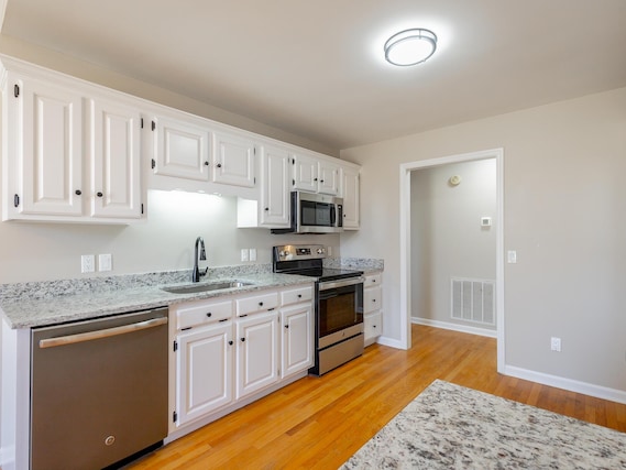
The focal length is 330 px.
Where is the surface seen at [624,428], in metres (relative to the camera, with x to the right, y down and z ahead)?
(2.16, 1.34, 2.25)

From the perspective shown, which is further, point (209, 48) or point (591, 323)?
point (591, 323)

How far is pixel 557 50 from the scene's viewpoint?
209 centimetres

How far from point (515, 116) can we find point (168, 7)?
9.95 feet

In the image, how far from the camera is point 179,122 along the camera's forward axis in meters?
2.46

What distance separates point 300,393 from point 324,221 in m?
1.74

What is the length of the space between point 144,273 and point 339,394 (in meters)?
1.84

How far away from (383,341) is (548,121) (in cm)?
289

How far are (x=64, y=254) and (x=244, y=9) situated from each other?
6.15 ft

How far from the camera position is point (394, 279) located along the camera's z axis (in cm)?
397

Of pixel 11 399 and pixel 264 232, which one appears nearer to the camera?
pixel 11 399

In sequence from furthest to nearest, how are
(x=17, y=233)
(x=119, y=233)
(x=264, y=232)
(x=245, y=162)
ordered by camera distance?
(x=264, y=232) > (x=245, y=162) > (x=119, y=233) > (x=17, y=233)

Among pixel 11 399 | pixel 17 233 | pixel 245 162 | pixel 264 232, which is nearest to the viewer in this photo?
pixel 11 399

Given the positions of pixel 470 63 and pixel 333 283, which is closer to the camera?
pixel 470 63

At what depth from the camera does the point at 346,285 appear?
3.43 meters

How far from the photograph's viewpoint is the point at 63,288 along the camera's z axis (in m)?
2.16

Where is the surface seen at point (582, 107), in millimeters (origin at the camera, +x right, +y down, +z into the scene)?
(2315, -1095, 2796)

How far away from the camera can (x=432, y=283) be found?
488 centimetres

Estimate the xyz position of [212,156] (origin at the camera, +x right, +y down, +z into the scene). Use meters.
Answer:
(-0.80, -0.63, 2.67)

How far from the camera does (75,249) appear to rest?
7.30ft

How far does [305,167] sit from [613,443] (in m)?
3.15

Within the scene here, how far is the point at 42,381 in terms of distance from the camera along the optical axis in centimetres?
160

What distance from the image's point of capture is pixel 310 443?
2129 mm
